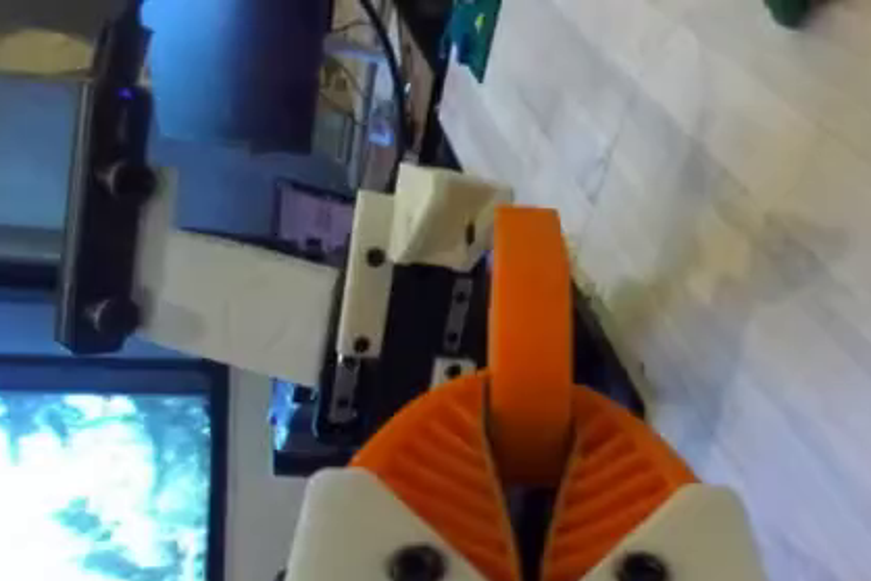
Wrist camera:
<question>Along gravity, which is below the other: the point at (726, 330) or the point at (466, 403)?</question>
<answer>the point at (726, 330)</answer>
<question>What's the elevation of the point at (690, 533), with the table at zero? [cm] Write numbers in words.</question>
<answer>seventeen centimetres</answer>
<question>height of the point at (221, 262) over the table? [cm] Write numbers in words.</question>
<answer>twenty-five centimetres</answer>
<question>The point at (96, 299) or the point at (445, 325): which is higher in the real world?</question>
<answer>the point at (96, 299)</answer>
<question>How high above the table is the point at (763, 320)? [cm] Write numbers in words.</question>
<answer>zero centimetres</answer>
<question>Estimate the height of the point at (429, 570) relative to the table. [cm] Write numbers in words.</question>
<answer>twenty-one centimetres</answer>
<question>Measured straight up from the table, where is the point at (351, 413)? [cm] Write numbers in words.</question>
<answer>nineteen centimetres</answer>
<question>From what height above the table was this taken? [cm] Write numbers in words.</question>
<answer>twenty-five centimetres</answer>
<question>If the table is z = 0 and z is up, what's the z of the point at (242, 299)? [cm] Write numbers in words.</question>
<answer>twenty-four centimetres</answer>
